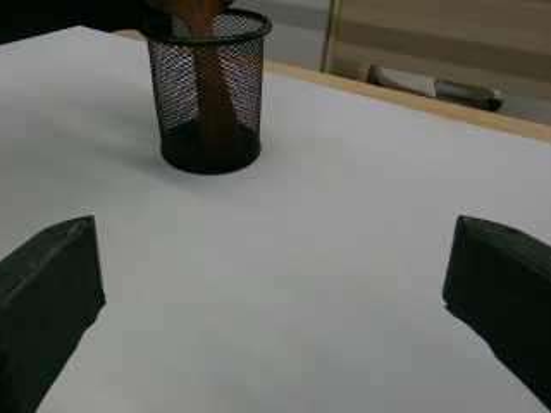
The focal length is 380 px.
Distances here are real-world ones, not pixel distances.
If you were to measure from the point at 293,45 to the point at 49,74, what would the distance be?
123.9 cm

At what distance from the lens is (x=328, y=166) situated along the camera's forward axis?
11.92 inches

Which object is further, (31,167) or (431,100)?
(431,100)

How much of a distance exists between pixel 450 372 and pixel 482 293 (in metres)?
0.112

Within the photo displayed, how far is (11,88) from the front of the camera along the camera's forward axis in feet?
1.251

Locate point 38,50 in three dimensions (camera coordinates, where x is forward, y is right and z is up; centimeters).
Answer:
(48.3, -32.5, 21.5)

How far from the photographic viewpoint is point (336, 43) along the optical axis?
145.7 centimetres

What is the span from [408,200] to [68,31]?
0.586 m

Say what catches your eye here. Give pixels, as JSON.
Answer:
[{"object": "mesh cup", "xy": [207, 95]}]

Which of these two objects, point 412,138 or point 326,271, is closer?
point 326,271

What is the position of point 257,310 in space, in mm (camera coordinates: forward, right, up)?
(191, -10, -53)

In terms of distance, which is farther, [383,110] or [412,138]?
[383,110]

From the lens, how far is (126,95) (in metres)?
0.384

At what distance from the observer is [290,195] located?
26.9 centimetres

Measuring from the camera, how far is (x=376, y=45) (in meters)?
1.396

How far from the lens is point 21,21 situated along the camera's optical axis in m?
0.845

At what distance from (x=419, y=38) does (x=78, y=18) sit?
108.4cm

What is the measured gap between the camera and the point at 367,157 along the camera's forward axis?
0.318 meters
